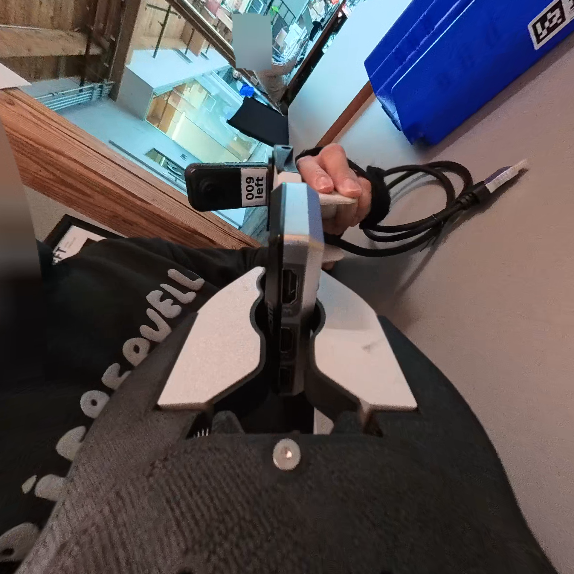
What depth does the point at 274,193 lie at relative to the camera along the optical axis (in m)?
0.10

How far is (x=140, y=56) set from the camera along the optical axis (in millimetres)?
4220

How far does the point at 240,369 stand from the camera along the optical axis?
0.07 m

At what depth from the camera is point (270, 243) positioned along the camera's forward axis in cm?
8.1

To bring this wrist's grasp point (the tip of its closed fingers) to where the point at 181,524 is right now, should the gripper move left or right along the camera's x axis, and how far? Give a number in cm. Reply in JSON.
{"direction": "left", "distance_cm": 1.8}

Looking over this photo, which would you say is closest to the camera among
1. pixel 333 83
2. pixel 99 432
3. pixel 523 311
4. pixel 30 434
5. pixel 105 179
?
pixel 99 432

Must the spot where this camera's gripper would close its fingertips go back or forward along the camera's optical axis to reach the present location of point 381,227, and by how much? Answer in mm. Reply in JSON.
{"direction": "forward", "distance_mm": 148}

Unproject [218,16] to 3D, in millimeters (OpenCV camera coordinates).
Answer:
(-1196, -4738, 4215)

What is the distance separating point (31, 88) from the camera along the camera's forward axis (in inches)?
116.92

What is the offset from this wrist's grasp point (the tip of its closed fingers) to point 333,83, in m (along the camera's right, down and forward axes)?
(0.170, -0.731, 0.732)

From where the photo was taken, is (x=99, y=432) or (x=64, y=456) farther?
(x=64, y=456)

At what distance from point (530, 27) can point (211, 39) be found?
5.46 meters

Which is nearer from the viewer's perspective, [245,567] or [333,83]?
[245,567]

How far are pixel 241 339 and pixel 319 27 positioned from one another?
3.50m

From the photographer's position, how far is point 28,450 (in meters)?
0.20

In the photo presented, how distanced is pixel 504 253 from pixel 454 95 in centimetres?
21.1

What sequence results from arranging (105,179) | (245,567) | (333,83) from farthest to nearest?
(333,83) > (105,179) > (245,567)

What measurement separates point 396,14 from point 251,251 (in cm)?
79.1

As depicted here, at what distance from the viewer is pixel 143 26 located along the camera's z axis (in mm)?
4090

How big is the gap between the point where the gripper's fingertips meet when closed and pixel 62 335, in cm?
27.0

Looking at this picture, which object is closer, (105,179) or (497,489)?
(497,489)

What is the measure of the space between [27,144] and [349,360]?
3.185ft

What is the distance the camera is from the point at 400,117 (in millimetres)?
298

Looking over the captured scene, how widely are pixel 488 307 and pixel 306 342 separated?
180 mm

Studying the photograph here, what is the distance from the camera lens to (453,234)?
0.810 ft

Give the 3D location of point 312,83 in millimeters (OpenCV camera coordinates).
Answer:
(134, -1081, 1278)

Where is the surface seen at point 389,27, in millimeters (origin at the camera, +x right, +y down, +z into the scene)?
(279, -709, 657)
